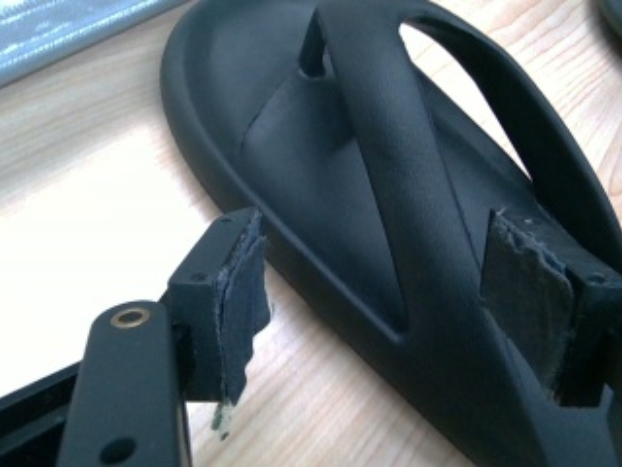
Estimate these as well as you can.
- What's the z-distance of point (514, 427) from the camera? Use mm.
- 123mm
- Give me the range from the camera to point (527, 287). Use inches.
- 3.3in
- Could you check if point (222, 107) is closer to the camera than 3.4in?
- nope
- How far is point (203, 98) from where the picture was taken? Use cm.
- 16.6cm
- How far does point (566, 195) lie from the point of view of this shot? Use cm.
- 15.8cm
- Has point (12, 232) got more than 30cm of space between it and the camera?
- nope
